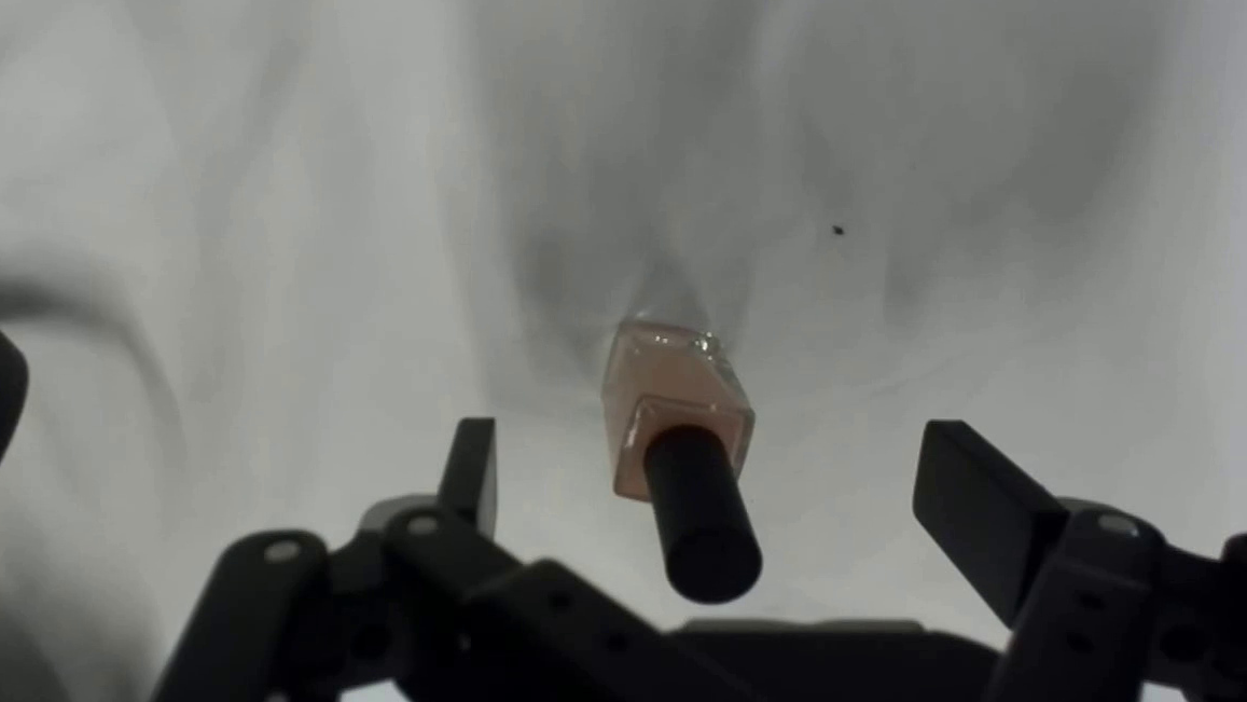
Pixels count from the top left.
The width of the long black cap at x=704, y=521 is 1.6cm.
